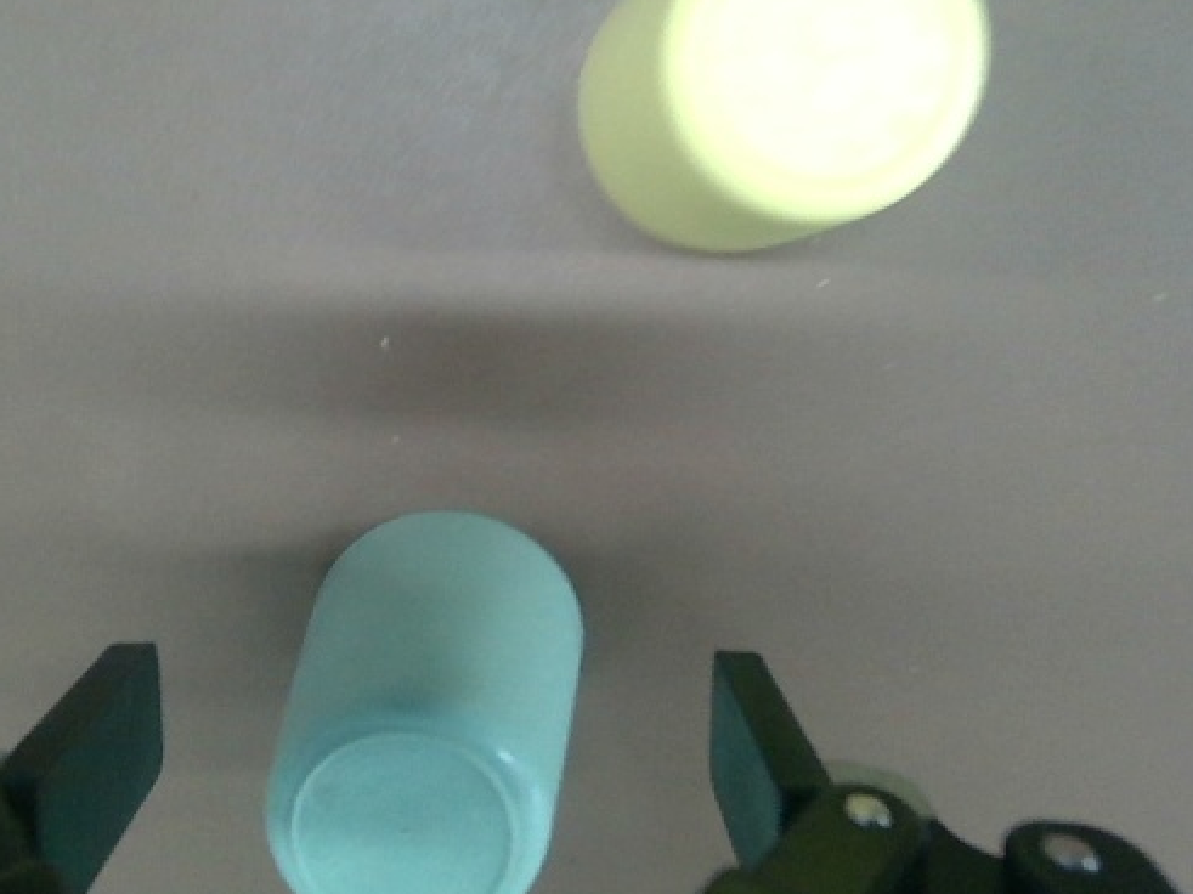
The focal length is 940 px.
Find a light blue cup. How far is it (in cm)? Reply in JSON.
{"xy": [433, 693], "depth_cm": 17.8}
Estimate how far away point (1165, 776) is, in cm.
26.2
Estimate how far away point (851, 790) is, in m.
0.108
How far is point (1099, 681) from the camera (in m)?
0.258
